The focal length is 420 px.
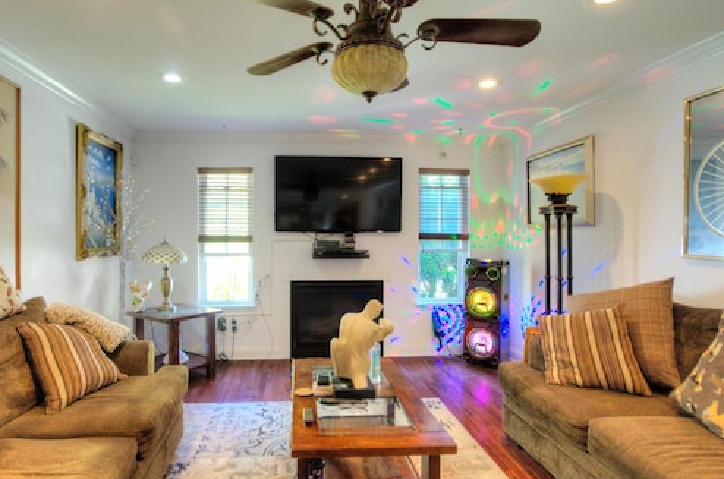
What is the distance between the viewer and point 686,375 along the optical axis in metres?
2.42

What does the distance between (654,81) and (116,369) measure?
384cm

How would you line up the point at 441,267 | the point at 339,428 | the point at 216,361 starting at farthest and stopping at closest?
the point at 441,267, the point at 216,361, the point at 339,428

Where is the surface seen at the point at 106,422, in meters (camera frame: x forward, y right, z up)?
(1.81, -1.15, -0.83)

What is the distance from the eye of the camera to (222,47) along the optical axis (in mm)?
2381

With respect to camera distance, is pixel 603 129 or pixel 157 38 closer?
pixel 157 38

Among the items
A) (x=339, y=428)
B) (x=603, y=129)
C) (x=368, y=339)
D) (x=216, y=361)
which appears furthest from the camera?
(x=216, y=361)

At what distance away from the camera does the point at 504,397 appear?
9.50 feet

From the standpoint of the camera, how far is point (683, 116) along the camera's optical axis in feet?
9.10

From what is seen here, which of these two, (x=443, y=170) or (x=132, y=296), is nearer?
(x=132, y=296)

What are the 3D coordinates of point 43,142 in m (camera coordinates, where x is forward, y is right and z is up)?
(2.70, -2.19, 0.67)

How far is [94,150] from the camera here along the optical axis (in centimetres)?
341

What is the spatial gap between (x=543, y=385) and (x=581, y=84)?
7.04ft

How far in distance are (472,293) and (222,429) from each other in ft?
9.25

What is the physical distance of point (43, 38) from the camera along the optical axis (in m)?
2.18

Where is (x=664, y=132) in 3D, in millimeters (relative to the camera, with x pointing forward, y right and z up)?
(2920, 1930, 692)

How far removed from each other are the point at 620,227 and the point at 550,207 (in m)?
0.48

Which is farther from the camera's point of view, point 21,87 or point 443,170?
point 443,170

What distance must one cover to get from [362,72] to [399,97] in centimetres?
193

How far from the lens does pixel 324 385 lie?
2.37 metres

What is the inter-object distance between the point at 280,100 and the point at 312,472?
267 cm

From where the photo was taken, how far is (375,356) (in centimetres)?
246

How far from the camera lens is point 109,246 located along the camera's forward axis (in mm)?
3714
